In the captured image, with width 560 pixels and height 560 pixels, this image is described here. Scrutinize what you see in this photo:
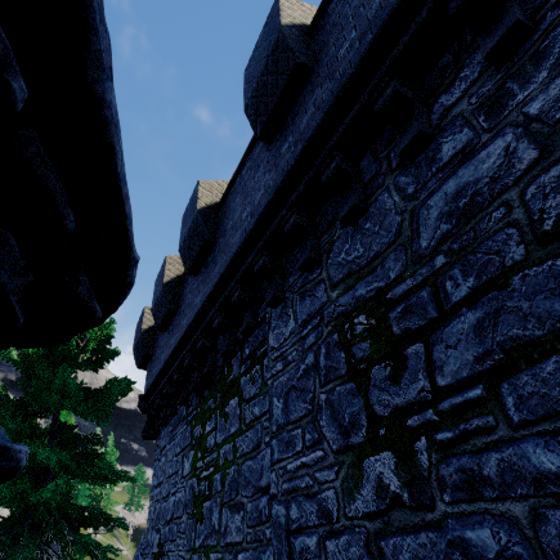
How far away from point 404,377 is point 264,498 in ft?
9.65

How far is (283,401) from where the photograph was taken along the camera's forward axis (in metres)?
5.55

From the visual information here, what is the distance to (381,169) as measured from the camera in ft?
16.4

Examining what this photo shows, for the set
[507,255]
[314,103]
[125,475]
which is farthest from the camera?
[125,475]

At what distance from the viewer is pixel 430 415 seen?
3332 millimetres

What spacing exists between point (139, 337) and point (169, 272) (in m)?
3.16

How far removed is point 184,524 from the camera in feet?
25.8

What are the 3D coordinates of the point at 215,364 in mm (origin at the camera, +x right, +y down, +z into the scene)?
(-1387, 1827, 8514)

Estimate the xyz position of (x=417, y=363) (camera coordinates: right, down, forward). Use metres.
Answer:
(1.19, 0.75, 3.62)

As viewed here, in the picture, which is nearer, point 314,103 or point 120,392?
point 314,103

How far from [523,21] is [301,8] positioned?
4.70m

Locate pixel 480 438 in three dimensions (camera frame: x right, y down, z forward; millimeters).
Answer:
(1406, 1127, 2898)

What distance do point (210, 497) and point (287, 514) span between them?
9.49ft

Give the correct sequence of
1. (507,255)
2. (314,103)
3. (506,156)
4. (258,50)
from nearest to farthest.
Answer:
(507,255)
(506,156)
(314,103)
(258,50)

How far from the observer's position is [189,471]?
331 inches

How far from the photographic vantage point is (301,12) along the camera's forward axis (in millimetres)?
7202

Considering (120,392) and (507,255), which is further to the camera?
(120,392)

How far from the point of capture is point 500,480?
8.81 feet

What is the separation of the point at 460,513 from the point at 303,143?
15.7ft

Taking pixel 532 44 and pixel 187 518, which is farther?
pixel 187 518

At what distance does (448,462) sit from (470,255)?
5.36ft

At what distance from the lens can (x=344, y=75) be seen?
534 centimetres

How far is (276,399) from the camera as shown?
5756mm
